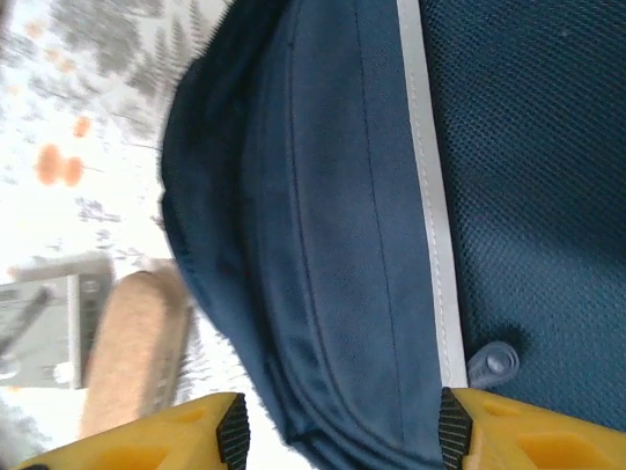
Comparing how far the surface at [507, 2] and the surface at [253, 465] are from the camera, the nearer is the surface at [507, 2].
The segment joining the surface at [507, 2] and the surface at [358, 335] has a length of 134 millimeters.
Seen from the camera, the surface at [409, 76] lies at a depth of 174 millimeters.
